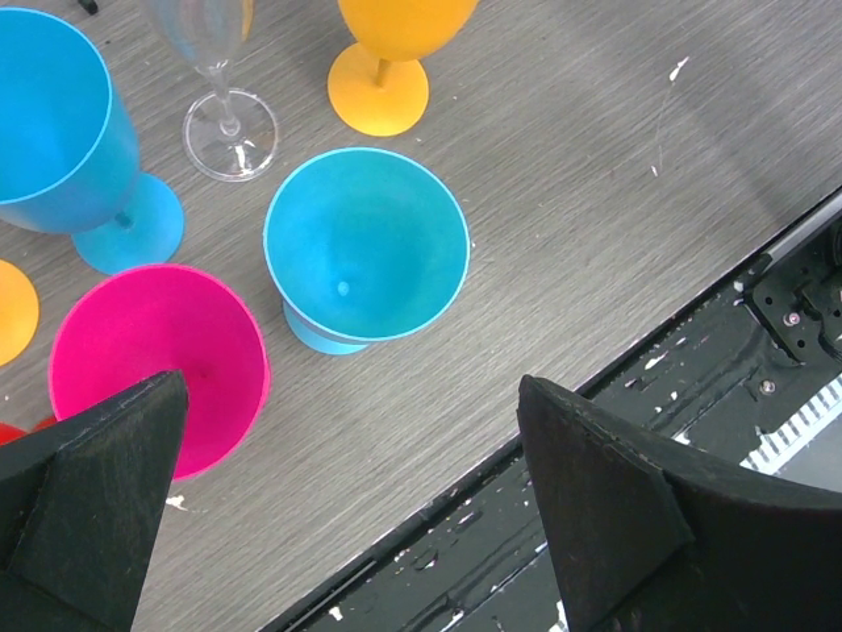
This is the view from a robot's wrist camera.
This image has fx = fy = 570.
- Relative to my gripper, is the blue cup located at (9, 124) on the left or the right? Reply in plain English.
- The side of the gripper that the blue cup located at (9, 124) is on is the left.
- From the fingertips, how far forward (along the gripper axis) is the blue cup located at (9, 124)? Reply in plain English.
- The fingertips would draw level with the blue cup located at (9, 124) after a forward move of 17.2 cm.
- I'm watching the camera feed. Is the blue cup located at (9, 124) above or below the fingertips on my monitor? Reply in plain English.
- In the image, the blue cup located at (9, 124) is above the fingertips.
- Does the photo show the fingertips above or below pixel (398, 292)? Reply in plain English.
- In the photo, the fingertips are below pixel (398, 292).
